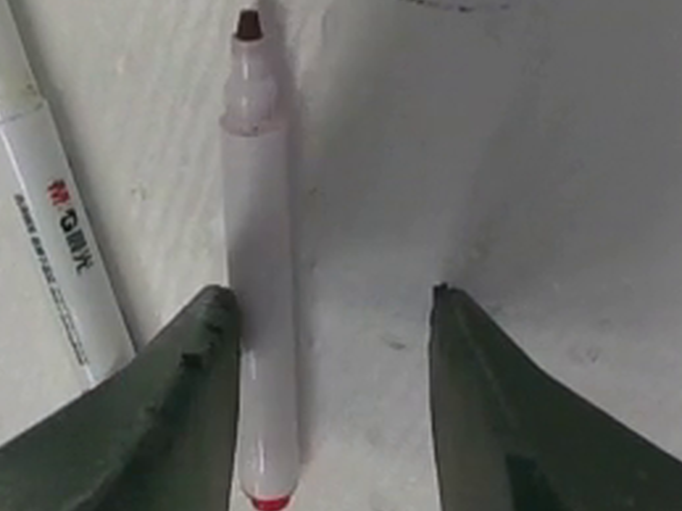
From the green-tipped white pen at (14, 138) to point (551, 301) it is 79 millimeters.
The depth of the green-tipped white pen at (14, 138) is 144 millimeters.
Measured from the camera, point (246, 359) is 164 millimeters away.
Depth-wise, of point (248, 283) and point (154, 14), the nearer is point (154, 14).
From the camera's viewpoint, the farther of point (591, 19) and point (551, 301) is point (551, 301).
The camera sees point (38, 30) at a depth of 142 millimeters.
